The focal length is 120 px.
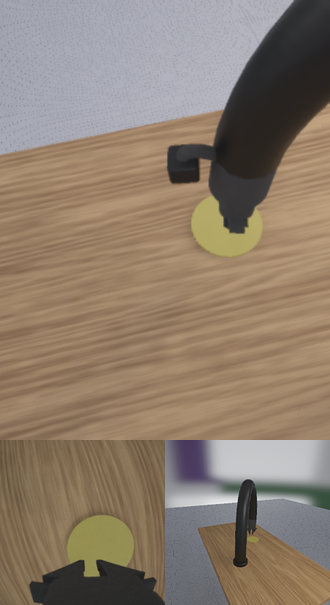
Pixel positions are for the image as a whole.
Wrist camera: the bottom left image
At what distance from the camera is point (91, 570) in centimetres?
16.8

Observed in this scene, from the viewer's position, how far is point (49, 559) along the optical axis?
172mm

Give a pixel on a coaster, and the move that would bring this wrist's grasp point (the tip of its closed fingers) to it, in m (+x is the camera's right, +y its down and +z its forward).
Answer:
(100,543), offset (0.017, -0.013, 0.040)

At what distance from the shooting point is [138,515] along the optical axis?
0.527ft

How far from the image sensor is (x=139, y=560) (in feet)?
0.553

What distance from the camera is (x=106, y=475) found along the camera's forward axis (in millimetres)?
155

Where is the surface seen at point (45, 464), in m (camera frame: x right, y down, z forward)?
(-0.053, -0.084, 0.155)

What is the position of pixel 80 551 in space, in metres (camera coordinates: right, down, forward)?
(-0.003, 0.041, 0.165)

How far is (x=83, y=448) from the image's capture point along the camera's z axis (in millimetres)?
151

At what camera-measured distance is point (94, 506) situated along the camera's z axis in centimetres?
16.1

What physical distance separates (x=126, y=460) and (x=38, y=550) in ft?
0.622

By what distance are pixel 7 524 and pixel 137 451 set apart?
0.239 meters

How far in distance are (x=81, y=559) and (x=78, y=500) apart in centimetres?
8.3

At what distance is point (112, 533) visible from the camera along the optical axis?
0.527 feet
